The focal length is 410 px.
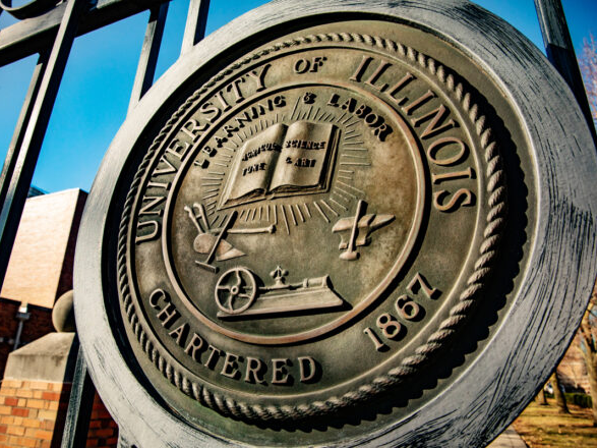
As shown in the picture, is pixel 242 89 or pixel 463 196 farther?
pixel 242 89

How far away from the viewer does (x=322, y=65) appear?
5.43 feet

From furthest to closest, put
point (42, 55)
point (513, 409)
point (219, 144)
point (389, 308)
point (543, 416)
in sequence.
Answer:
point (543, 416) → point (42, 55) → point (219, 144) → point (389, 308) → point (513, 409)

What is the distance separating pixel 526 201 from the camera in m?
1.20

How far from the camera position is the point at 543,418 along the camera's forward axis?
626 inches

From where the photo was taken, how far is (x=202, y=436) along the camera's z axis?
4.29ft

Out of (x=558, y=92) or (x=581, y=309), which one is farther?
(x=558, y=92)

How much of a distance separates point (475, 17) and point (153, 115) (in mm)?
1413

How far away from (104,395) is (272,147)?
3.75 ft

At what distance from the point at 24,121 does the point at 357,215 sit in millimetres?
2186

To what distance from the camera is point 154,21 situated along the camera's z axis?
7.94 feet

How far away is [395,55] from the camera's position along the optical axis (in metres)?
1.51

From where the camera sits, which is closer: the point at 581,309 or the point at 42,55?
the point at 581,309

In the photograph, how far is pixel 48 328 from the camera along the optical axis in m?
14.5

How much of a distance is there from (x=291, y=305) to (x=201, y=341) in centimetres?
36

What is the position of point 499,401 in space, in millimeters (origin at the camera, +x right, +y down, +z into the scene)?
(498, 439, 1032)

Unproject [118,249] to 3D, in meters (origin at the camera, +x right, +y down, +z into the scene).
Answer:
(-0.77, 0.11, 1.74)

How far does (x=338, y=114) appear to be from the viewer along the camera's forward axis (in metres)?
1.55

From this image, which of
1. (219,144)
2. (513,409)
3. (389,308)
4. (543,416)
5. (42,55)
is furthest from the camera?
(543,416)

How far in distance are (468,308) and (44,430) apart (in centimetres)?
326

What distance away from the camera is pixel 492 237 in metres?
1.16

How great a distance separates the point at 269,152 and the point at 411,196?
1.87 ft

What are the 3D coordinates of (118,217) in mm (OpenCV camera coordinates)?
(-807, -30, 1832)
